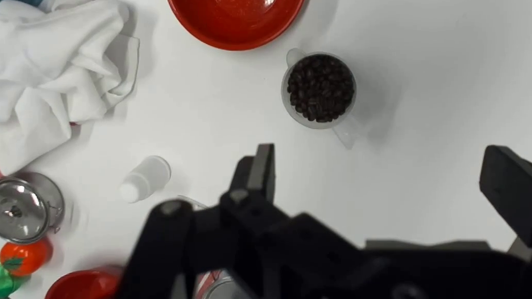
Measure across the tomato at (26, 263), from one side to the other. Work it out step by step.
Actual size ~ 4.6 cm
Edge pixels: (24, 244), (28, 275)
Apparent size = sqrt((28 - 24)**2 + (275 - 244)**2) = 31 px
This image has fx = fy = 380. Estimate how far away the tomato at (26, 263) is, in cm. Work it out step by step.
Distance = focal length * actual size / apparent size = 380 * 4.6 / 31 = 56.4 cm
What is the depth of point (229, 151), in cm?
51.8
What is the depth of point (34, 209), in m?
0.517
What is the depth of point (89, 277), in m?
0.536
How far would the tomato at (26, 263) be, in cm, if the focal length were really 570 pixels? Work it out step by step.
Distance = focal length * actual size / apparent size = 570 * 4.6 / 31 = 84.6 cm
